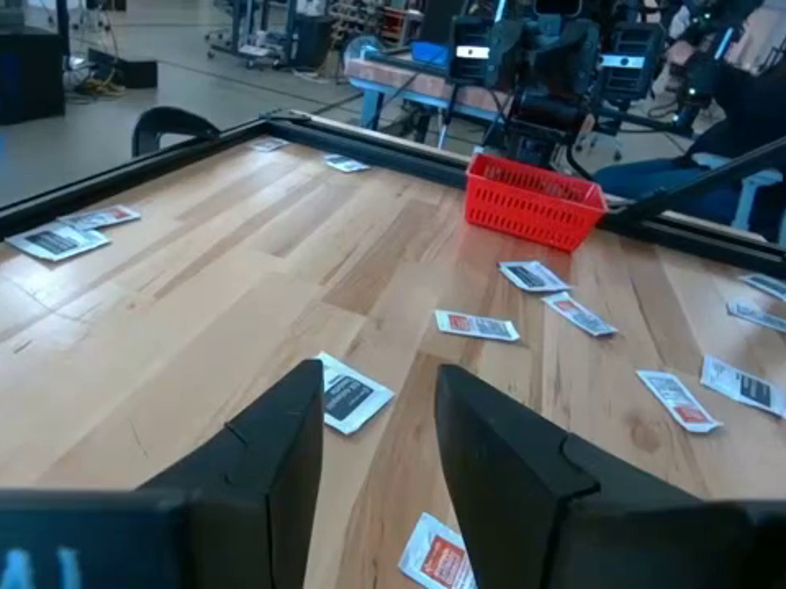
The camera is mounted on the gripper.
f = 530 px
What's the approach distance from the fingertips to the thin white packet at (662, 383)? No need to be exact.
25 cm
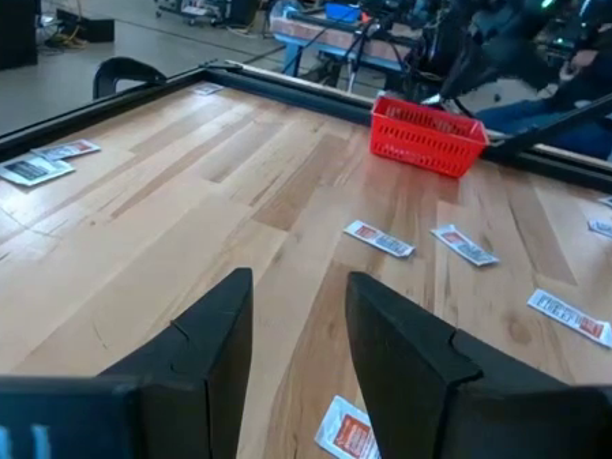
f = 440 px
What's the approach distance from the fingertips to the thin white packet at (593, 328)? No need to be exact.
21 cm
